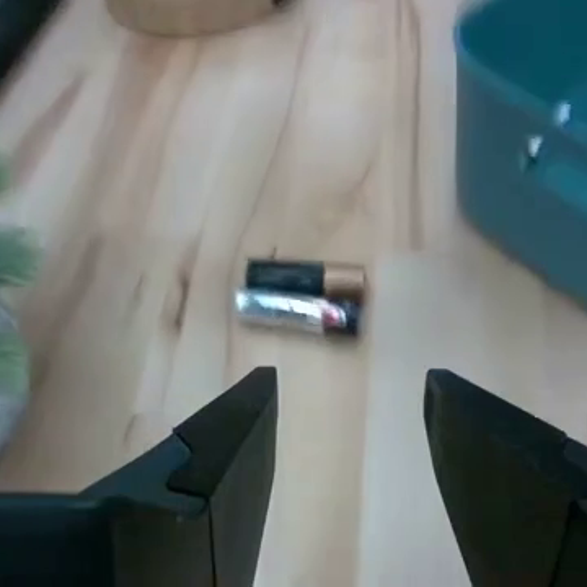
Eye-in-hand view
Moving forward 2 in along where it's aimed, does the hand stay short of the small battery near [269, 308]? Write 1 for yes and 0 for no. 1
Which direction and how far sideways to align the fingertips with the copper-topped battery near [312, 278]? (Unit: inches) Left by 0.3 in
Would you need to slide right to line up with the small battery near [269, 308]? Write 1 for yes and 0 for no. 0
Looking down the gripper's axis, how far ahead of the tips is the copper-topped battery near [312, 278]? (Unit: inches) 4.1 in
